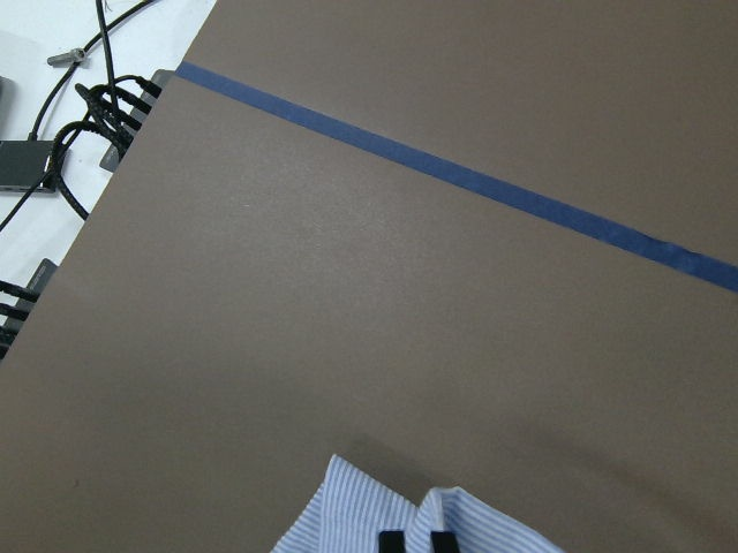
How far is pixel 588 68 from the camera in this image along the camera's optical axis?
0.820ft

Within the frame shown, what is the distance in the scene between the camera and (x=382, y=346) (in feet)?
0.785

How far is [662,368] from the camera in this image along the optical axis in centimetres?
20.9

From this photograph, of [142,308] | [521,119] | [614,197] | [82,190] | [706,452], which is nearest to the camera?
[706,452]

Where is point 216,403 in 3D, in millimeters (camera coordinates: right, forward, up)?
(-73, 252, -61)

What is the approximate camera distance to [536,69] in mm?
256

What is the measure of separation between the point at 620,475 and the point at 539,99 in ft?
0.550

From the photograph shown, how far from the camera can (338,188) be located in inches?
10.48

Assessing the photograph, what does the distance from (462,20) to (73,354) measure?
26.6cm

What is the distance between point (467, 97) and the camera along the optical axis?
0.859 feet

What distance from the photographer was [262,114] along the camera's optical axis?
0.289 m

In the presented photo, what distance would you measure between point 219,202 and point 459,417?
0.535 feet

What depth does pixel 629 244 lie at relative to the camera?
224 millimetres

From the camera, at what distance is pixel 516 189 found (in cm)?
24.3

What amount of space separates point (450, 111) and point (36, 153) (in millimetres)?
375

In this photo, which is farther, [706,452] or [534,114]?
[534,114]

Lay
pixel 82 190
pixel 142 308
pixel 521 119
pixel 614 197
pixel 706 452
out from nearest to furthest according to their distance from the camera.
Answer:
pixel 706 452
pixel 614 197
pixel 521 119
pixel 142 308
pixel 82 190

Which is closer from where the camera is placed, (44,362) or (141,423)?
(141,423)

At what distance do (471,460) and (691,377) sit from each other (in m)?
0.091

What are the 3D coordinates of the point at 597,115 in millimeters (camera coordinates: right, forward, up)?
(104, 243, 73)

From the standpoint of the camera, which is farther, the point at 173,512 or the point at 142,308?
the point at 142,308

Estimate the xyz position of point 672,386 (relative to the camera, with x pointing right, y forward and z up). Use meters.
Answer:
(0.117, 0.206, -0.043)

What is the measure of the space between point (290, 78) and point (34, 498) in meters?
0.251
